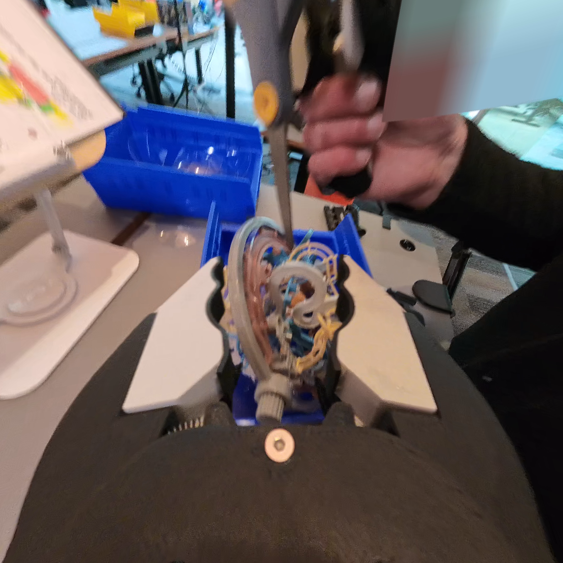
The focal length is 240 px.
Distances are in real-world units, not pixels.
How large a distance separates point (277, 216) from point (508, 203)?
1.201 feet

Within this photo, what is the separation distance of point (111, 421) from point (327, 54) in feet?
0.703

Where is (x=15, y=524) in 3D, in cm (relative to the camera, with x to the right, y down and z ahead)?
(-23.5, 21.5, 20.9)

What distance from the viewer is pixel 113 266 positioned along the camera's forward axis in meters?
0.371

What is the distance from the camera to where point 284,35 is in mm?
103

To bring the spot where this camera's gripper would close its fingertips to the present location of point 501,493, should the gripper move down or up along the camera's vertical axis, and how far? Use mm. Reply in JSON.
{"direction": "down", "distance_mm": 57}

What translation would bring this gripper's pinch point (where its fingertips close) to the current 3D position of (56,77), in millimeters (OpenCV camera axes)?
(-242, -203, 102)

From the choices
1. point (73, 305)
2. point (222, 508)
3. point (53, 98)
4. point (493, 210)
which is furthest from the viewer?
point (73, 305)

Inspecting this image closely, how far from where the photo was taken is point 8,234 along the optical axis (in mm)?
379

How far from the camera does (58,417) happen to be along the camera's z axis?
0.256 m

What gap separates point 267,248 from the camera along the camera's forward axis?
197mm

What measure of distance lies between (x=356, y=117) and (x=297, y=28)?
0.058 m

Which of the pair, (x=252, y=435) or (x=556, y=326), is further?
(x=556, y=326)

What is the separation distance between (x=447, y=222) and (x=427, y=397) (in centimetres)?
22.9

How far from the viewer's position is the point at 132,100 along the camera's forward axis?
2.776 m

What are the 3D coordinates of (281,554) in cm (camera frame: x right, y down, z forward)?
(0.0, 4.3, 3.7)

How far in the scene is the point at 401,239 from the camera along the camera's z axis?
52.1 cm

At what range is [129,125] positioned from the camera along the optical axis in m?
0.499

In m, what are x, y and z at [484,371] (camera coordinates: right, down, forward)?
(0.188, 0.083, 0.219)

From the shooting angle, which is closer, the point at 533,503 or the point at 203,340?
the point at 533,503

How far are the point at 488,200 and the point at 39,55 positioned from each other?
467 mm

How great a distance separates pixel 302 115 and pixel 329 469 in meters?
0.203

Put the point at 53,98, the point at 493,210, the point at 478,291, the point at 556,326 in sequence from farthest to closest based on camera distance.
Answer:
the point at 478,291 > the point at 53,98 > the point at 493,210 > the point at 556,326

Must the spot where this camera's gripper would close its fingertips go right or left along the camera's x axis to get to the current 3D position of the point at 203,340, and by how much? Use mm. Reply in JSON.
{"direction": "left", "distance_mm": 26}

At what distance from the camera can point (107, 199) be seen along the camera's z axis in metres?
0.430

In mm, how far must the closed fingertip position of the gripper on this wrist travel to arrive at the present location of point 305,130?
103

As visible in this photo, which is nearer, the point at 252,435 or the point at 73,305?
the point at 252,435
